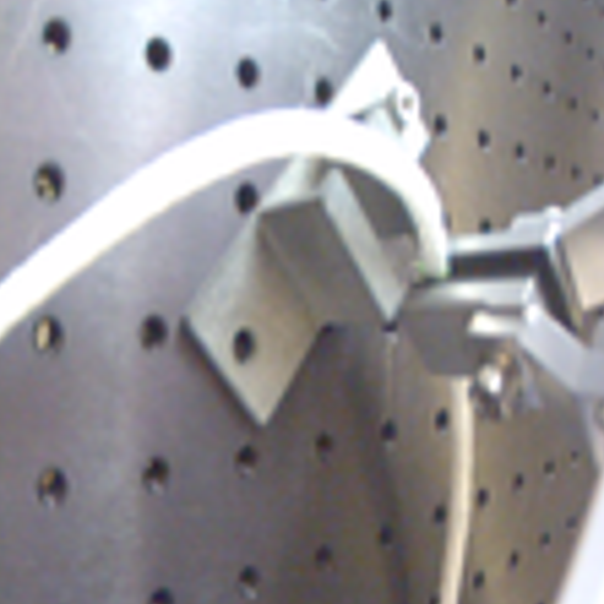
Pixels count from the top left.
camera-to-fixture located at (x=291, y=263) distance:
0.139 metres.
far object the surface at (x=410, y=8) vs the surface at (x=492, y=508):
The surface at (x=492, y=508).
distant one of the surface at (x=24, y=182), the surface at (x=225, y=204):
The surface at (x=225, y=204).
